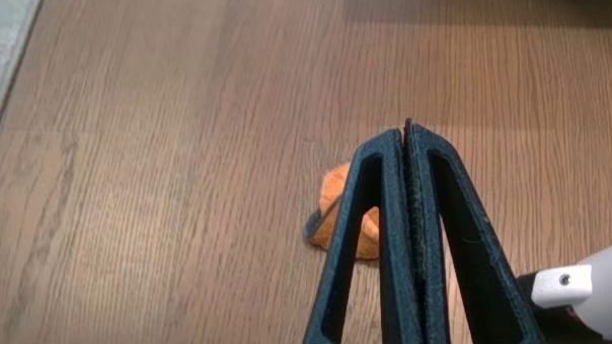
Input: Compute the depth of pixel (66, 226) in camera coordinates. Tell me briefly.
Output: The depth of pixel (66, 226) is 78.0 centimetres.
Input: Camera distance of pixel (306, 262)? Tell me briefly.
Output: The camera sees pixel (306, 262) at a depth of 72.6 centimetres.
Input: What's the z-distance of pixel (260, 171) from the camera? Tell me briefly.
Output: Pixel (260, 171) appears at a camera distance of 78.4 centimetres.
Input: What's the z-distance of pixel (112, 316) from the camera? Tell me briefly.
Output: The camera depth at pixel (112, 316) is 72.4 centimetres.
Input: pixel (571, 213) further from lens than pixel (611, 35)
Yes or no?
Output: No
